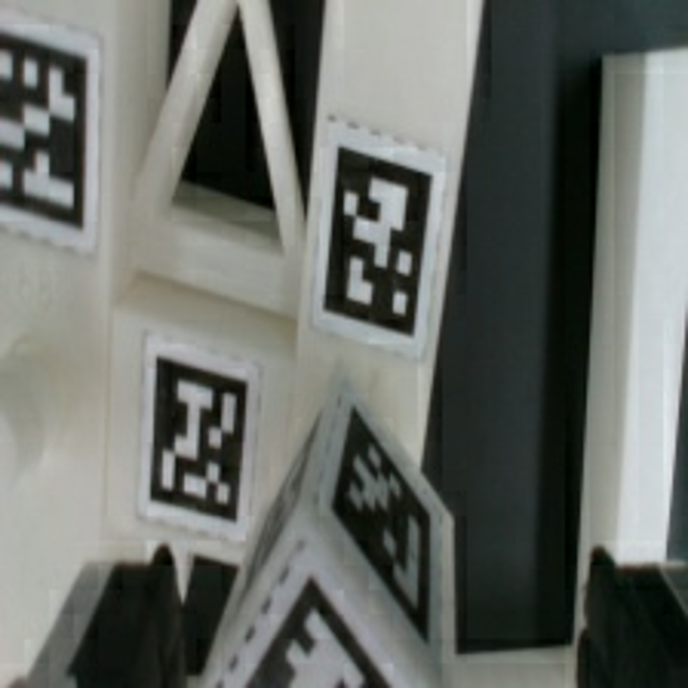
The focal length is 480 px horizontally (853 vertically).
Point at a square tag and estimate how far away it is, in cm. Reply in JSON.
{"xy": [198, 406], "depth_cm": 11.0}
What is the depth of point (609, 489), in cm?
20.1
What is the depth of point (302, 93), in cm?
19.5
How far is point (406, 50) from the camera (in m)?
0.10
